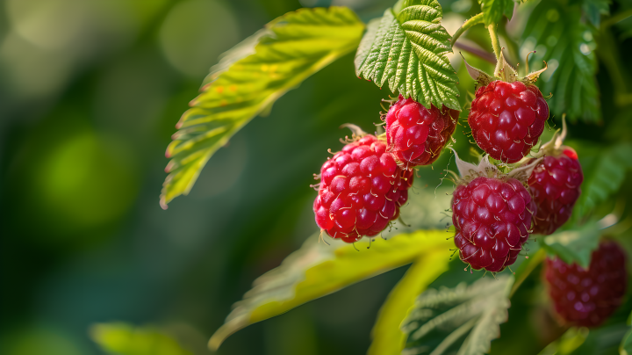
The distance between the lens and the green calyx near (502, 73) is 114 millimeters.
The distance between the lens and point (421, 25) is 108 millimeters.
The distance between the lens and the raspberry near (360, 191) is 121 millimeters.
